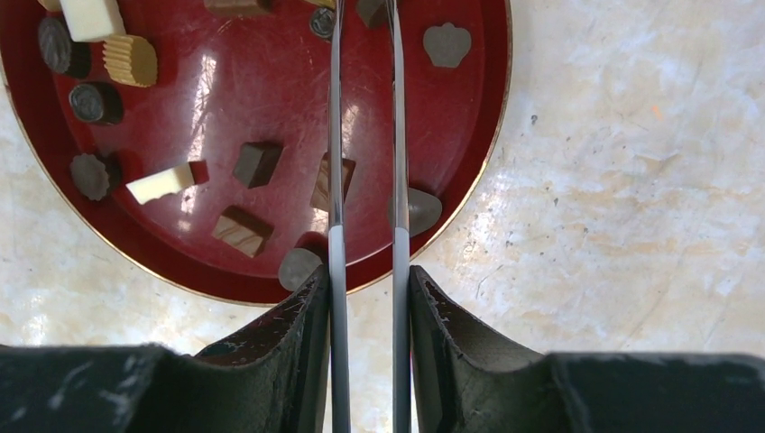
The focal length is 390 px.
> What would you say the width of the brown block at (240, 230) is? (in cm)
About 2.4 cm.
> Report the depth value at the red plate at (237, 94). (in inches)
About 9.9 in.
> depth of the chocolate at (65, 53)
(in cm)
The depth is 23.8 cm.
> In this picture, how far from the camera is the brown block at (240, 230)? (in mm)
It's about 260 mm away.
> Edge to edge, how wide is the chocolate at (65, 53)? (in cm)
The chocolate at (65, 53): about 2.2 cm.
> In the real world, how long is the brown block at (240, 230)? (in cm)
About 3.4 cm.
